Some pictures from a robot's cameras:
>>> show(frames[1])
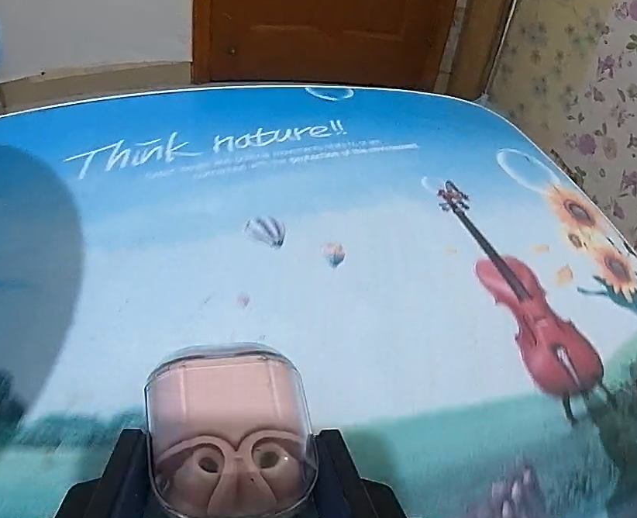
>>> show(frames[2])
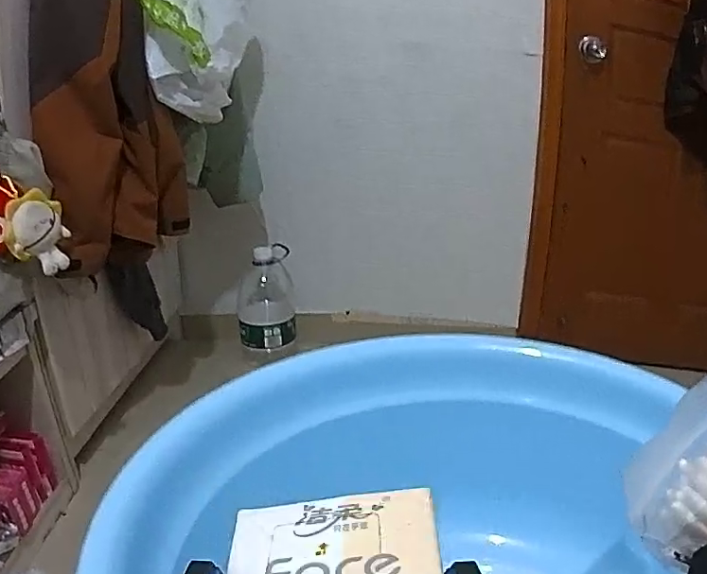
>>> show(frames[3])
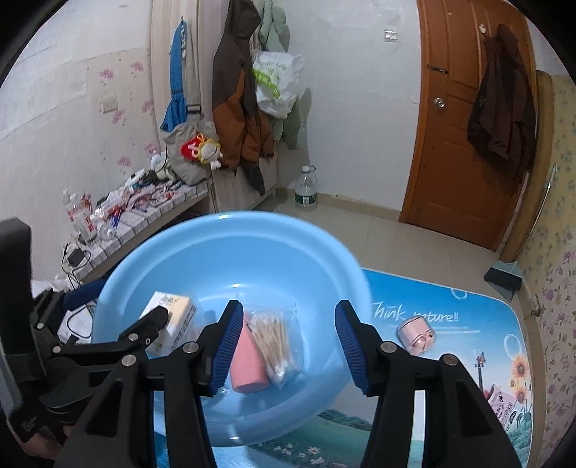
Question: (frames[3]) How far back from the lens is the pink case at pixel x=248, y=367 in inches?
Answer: ~6.5 inches

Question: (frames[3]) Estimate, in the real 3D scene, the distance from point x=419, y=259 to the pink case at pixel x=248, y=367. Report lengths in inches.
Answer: ~47.6 inches

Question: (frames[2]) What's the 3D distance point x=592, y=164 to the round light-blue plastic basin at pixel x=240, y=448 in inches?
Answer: ~54.7 inches

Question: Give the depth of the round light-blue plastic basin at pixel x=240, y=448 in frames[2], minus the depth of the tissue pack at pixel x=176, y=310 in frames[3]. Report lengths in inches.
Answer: 1.9 inches

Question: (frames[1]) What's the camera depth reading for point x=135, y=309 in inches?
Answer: ~5.8 inches

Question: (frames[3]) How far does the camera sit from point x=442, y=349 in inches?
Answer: ~7.4 inches

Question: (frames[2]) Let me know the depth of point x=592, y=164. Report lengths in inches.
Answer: ~54.1 inches

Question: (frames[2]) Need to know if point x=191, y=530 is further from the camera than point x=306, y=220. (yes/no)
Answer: No

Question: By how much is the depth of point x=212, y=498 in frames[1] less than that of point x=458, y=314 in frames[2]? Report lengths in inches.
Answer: 58.0 inches

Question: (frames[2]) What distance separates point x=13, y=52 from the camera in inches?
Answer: ~29.1 inches

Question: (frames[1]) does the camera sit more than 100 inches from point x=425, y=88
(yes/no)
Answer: No

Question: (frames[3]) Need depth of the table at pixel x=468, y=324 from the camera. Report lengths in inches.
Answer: ~8.1 inches

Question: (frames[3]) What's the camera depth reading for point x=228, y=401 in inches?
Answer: ~6.2 inches

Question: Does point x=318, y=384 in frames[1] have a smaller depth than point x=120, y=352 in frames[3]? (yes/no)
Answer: No

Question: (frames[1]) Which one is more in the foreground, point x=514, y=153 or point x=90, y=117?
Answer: Point x=90, y=117

